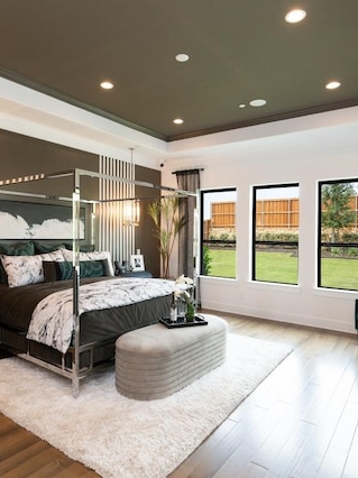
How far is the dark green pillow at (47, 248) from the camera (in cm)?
502.1
